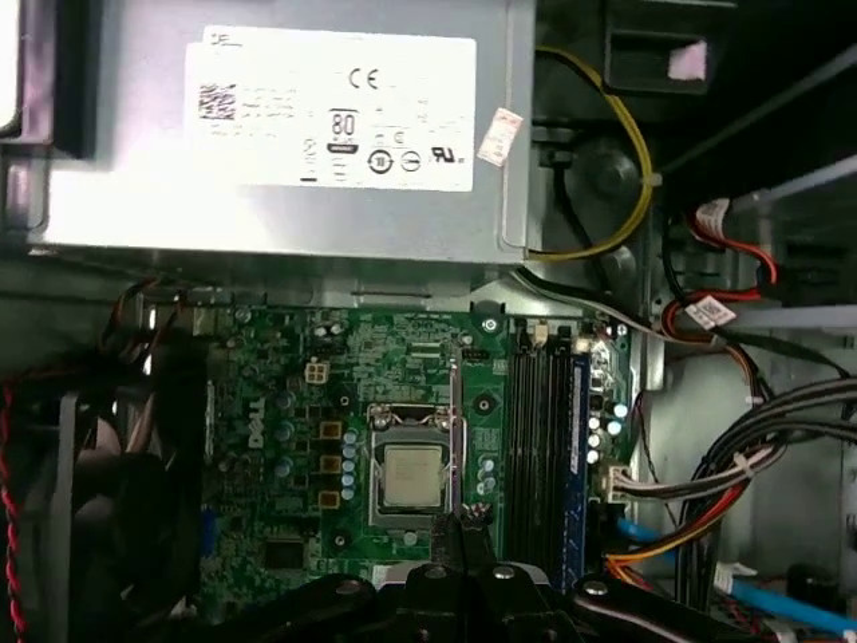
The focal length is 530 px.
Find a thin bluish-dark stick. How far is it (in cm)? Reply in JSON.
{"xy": [576, 434], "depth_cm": 27.0}
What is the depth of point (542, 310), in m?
0.29
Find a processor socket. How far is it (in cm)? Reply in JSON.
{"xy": [411, 474], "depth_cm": 28.0}
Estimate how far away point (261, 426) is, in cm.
28.2
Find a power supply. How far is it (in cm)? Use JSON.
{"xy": [309, 121], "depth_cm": 14.3}
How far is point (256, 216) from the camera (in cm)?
14.2
